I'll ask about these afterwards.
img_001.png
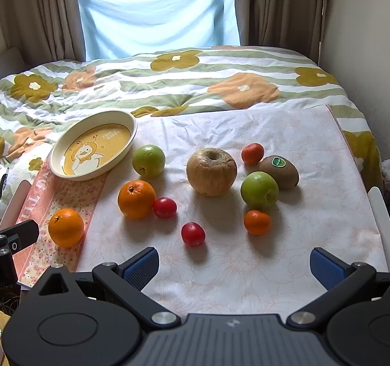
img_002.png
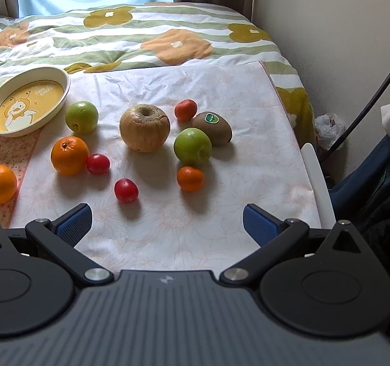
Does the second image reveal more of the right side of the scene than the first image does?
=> yes
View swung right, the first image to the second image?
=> yes
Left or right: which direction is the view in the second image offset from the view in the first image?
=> right
